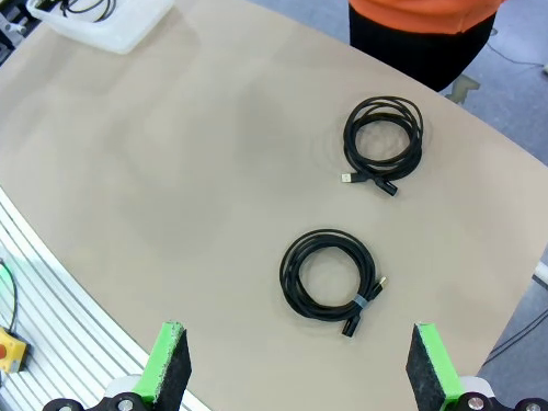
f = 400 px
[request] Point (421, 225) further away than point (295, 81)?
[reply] No
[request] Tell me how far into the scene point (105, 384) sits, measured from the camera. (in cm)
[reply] Around 66.6 cm
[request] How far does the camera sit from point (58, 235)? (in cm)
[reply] Around 62.1 cm
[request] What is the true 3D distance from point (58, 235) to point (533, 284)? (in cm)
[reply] Around 154.7 cm
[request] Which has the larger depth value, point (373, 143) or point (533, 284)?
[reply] Point (533, 284)
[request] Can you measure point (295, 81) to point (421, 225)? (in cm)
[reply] Around 31.4 cm
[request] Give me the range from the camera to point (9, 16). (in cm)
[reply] Around 180.3 cm
